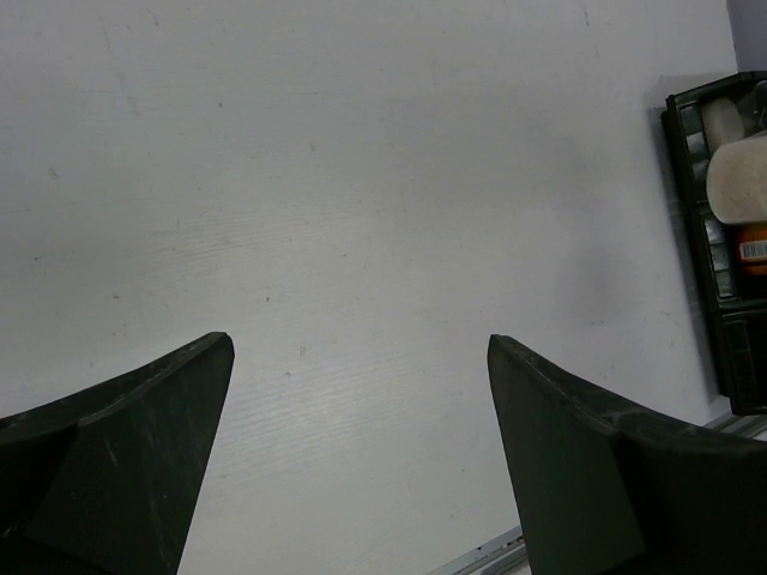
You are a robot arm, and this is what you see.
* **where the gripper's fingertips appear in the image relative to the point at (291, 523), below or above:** above
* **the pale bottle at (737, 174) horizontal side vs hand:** right
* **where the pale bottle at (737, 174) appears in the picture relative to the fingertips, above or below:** above
